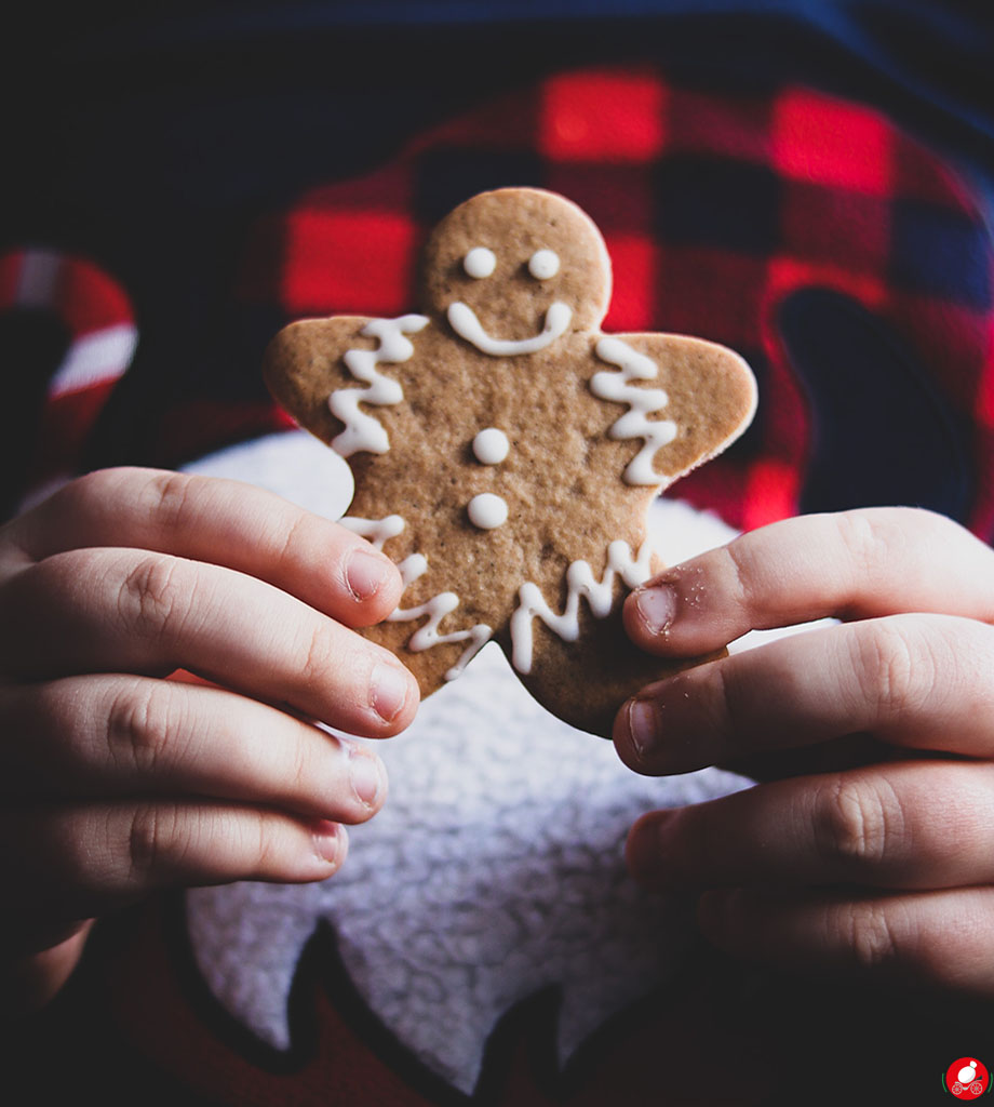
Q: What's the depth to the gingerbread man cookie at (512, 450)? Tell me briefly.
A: Estimated at 16.8 cm.
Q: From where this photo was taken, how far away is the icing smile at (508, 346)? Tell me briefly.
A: I'd estimate 16.9 cm.
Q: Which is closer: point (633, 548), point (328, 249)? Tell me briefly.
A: That would be point (633, 548).
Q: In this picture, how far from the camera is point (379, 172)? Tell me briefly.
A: Approximately 23.6 cm.
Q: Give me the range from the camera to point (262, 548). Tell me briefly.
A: Approximately 16.8 cm.
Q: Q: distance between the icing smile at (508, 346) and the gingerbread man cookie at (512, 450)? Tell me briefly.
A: 1.4 cm or so.
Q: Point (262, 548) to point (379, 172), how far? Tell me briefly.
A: approx 9.8 cm
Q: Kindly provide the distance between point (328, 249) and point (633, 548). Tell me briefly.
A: Approximately 9.8 cm.
